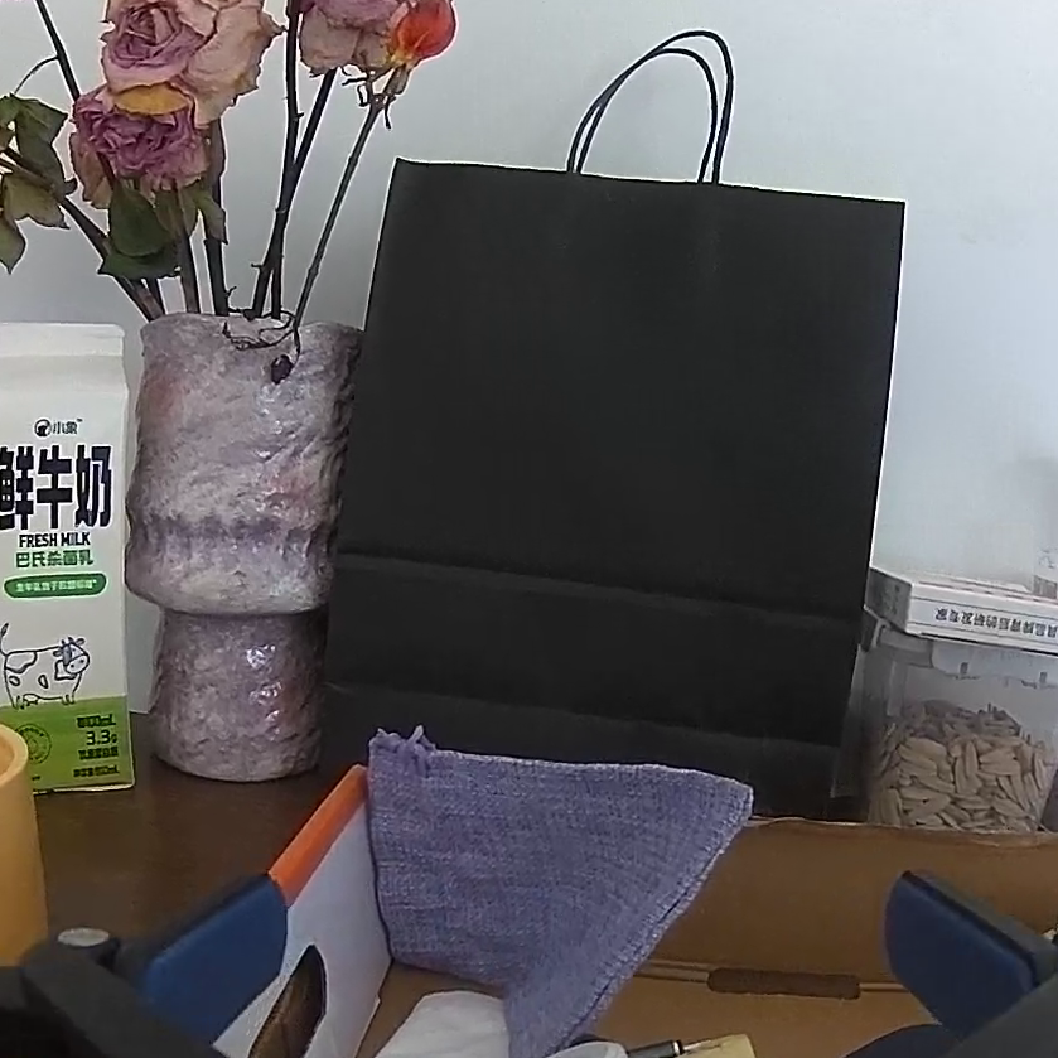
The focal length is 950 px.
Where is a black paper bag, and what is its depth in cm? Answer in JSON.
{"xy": [619, 462], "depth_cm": 43.3}
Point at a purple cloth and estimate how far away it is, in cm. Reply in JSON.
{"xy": [531, 890], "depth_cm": 28.8}
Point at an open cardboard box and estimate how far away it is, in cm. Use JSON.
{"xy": [846, 909], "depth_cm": 32.9}
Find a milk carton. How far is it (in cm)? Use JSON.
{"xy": [61, 563], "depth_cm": 40.0}
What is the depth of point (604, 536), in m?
0.439
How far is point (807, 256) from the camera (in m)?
0.405
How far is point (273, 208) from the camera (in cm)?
50.1
